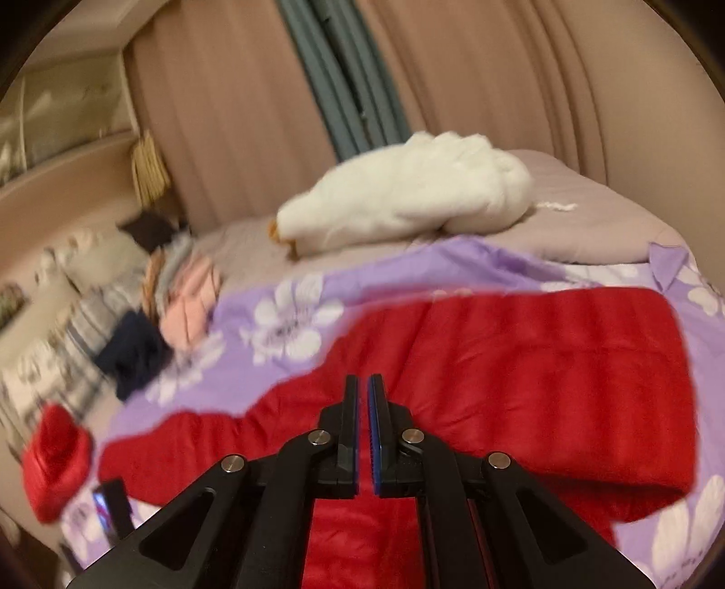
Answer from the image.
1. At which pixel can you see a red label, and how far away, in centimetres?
Not in the image
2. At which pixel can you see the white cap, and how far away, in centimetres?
White cap not found
